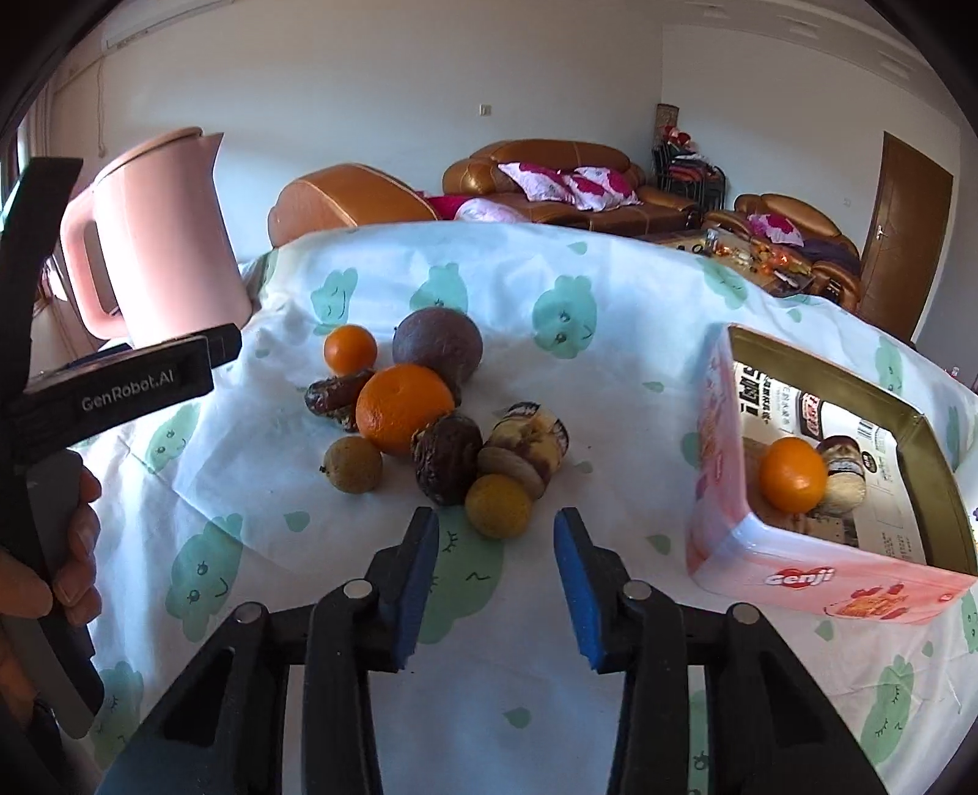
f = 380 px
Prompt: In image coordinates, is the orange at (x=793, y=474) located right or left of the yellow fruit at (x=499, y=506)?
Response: right

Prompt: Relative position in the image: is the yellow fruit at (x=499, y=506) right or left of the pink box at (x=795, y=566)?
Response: left

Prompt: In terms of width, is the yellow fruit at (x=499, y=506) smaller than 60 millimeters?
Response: Yep.

